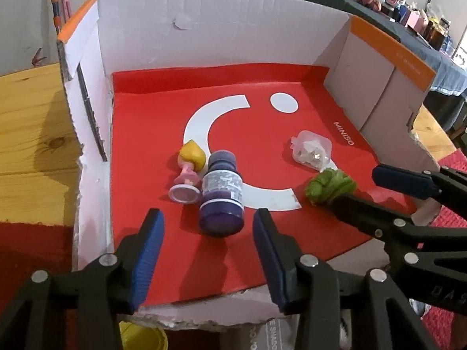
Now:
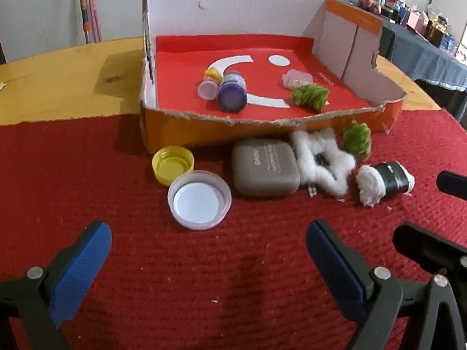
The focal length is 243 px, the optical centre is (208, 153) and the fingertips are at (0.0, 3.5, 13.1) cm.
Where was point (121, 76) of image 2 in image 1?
[67, 137]
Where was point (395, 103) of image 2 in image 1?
[438, 211]
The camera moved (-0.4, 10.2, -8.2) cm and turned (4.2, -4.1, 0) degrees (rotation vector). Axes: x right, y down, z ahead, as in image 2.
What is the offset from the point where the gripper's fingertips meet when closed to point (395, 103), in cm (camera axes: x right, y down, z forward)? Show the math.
Same point in image 1: (438, 211)
Lens distortion: too large to triangulate
Estimated depth: about 18.2 cm
Right of the camera: about 18.3 cm
Down from the camera: about -4.9 cm
Offset = (right, down, depth) - fingertips = (18.3, -4.9, 18.2) - (0.0, 3.5, 13.1) = (18.3, -8.4, 5.1) cm
Between the fingers? no
